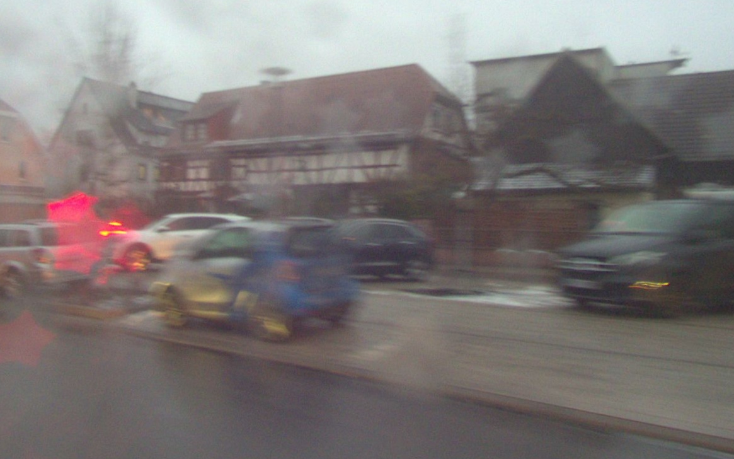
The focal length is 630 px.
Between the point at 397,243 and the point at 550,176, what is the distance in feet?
45.9

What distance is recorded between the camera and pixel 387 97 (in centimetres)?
3544

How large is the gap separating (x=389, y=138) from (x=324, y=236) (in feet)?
79.5

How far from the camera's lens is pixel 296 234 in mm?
8041

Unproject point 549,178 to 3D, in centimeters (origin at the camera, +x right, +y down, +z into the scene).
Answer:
(758, -209, 2726)

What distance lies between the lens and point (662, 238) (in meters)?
9.72

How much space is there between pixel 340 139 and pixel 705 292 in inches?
1004

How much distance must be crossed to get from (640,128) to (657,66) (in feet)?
56.7

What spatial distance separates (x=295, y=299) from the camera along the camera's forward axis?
303 inches

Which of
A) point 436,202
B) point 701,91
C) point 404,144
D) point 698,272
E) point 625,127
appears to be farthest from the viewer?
point 701,91

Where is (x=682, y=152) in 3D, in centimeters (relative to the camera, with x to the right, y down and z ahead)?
(1608, -389, 3387)

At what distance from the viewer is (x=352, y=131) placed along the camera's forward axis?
34.4 metres

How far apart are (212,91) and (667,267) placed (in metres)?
39.8

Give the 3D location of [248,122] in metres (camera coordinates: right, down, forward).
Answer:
(-7.64, -6.67, 39.65)

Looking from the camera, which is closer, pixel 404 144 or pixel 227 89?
pixel 404 144

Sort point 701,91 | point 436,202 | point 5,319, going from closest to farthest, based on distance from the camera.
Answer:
1. point 5,319
2. point 436,202
3. point 701,91

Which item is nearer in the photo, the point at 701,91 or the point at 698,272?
the point at 698,272

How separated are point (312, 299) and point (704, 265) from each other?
19.8 ft

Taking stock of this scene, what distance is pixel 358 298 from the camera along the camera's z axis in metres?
8.75

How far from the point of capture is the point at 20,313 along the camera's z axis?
10.3m

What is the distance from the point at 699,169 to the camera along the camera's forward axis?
111 ft

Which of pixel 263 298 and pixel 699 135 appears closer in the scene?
pixel 263 298

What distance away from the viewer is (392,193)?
26.7m
